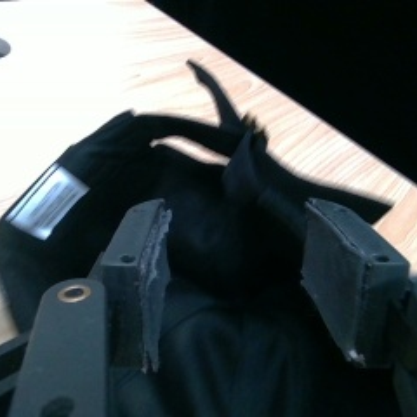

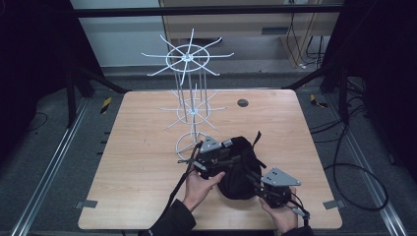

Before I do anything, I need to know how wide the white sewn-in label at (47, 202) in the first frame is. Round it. About 2 cm.
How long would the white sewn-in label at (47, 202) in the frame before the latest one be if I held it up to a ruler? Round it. About 3 cm.
